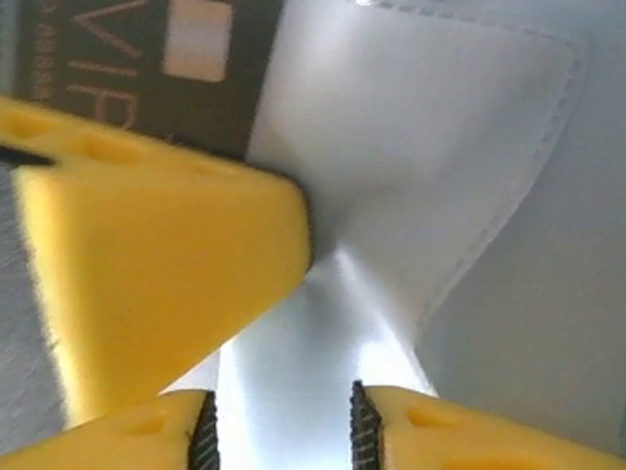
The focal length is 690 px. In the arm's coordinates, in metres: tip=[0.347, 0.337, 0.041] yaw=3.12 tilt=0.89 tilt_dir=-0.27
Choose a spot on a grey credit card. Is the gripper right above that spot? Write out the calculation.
Grey credit card: at (134, 39)
Going straight down, the gripper lands at: (370, 372)
Offset right in the picture ≈ -0.025 m
Offset up in the picture ≈ 0.050 m
Picture right, in the arm's axes = (cos(yaw), sin(yaw)) = (cos(3.12), sin(3.12)) = (-1.000, 0.022)
Picture up, in the arm's axes = (-sin(yaw), cos(yaw)) = (-0.022, -1.000)
Move = offset right × picture right + offset up × picture up = -0.025 × (-1.000, 0.022) + 0.050 × (-0.022, -1.000) = (0.024, -0.051) m
Target = tip + move = (0.347, 0.337) + (0.024, -0.051) = (0.371, 0.286) m
Distance to move = √(0.024² + (-0.051)²) = 0.056 m
Lined up (within 0.02 m)? 0.056 ≥ 0.02, so no
